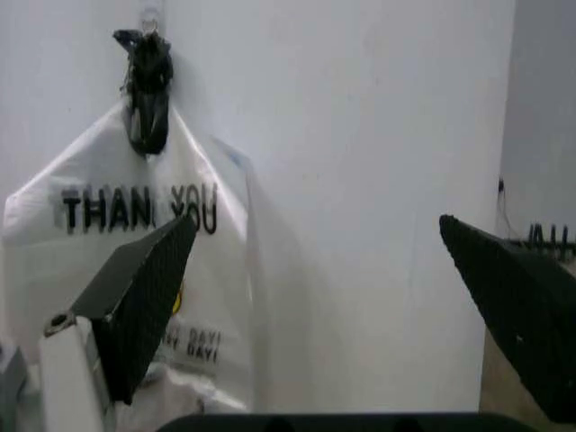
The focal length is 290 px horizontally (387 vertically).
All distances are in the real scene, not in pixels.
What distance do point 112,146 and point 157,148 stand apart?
0.209ft

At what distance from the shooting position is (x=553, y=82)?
0.425m

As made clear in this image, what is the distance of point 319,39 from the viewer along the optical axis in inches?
16.02

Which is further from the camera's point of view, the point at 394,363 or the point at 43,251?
the point at 394,363

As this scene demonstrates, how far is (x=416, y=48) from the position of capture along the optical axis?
0.406 meters

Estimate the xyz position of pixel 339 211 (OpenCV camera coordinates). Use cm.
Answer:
(8.0, -0.8, 43.1)

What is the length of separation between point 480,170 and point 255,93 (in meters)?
0.338

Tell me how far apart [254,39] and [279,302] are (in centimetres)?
29.0

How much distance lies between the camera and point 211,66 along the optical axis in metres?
0.413

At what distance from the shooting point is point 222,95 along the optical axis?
1.368 feet

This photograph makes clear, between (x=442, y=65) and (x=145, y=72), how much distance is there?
1.336 feet

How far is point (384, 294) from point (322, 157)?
7.17 inches

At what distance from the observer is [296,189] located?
429mm

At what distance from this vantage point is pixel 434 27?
0.403 m

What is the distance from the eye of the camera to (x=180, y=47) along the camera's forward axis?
411 millimetres

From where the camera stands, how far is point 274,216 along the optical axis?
0.433 m

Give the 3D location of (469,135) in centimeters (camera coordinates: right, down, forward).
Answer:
(26.5, -9.0, 41.8)

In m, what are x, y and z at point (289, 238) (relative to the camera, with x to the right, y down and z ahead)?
(0.005, 0.023, 0.436)

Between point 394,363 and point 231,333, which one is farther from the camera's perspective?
point 394,363

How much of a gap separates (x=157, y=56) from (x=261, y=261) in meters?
0.254
